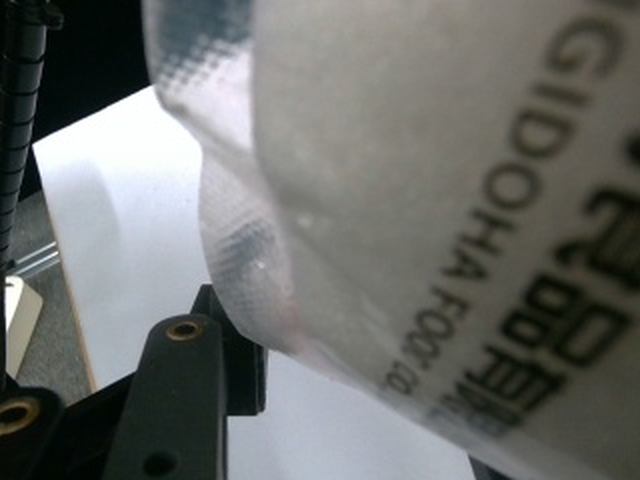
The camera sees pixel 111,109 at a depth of 35.4 centimeters.
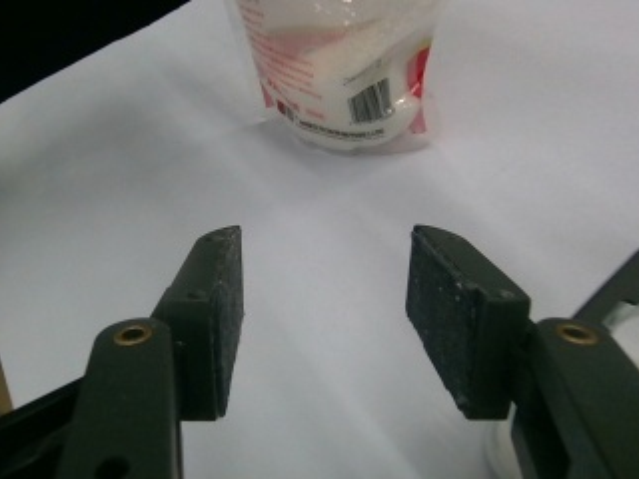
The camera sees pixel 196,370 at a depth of 7.5 centimeters.
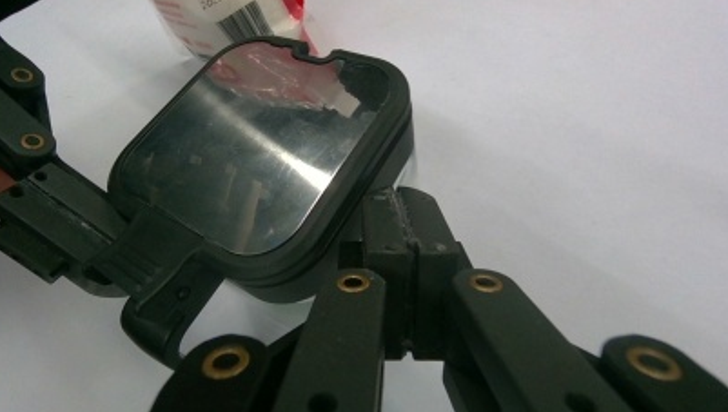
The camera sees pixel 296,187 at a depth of 12.1 centimeters.
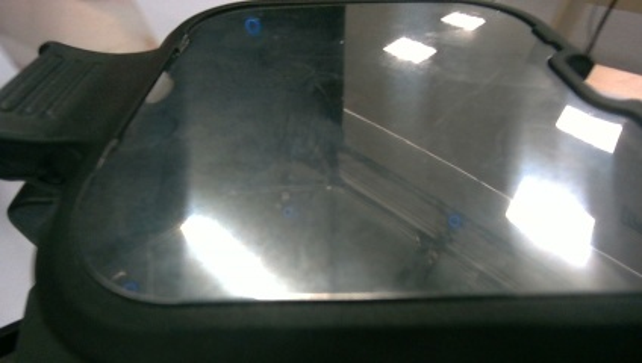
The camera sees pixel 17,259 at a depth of 18.2 centimeters.
